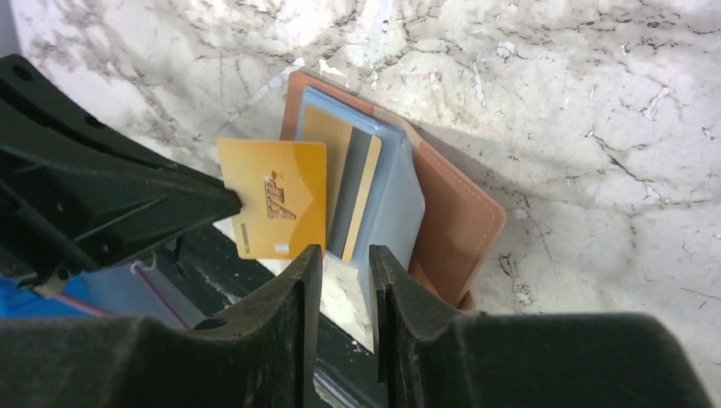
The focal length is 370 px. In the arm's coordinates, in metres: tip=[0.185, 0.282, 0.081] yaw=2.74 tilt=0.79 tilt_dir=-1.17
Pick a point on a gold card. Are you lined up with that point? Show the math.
Gold card: at (274, 169)
Going straight down, the gripper lands at: (423, 203)
Gap right in the picture ≈ -0.062 m
Gap up in the picture ≈ 0.020 m
Picture right, in the arm's axes = (cos(yaw), sin(yaw)) = (cos(2.74), sin(2.74)) = (-0.920, 0.391)
Picture up, in the arm's axes = (-sin(yaw), cos(yaw)) = (-0.391, -0.920)
Move = gap right · picture right + gap up · picture up = -0.062 · (-0.920, 0.391) + 0.020 · (-0.391, -0.920) = (0.049, -0.043) m
Goal = tip + move = (0.185, 0.282) + (0.049, -0.043) = (0.234, 0.239) m
Length of the move = √(0.049² + (-0.043)²) = 0.065 m
Lined up (within 0.02 m)? 0.065 ≥ 0.02, so no
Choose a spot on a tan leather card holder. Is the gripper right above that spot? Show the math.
Tan leather card holder: at (464, 218)
Going straight down, the gripper lands at: (423, 203)
Gap right in the picture ≈ 0.036 m
Gap up in the picture ≈ 0.012 m, after correcting for the viewing angle (in raw pixels, the point is below the landing spot)
Picture right, in the arm's axes = (cos(yaw), sin(yaw)) = (cos(2.74), sin(2.74)) = (-0.920, 0.391)
Picture up, in the arm's axes = (-sin(yaw), cos(yaw)) = (-0.391, -0.920)
Move = gap right · picture right + gap up · picture up = 0.036 · (-0.920, 0.391) + 0.012 · (-0.391, -0.920) = (-0.038, 0.003) m
Goal = tip + move = (0.185, 0.282) + (-0.038, 0.003) = (0.147, 0.285) m
Length of the move = √((-0.038)² + 0.003²) = 0.038 m
Lined up (within 0.02 m)? 0.038 ≥ 0.02, so no
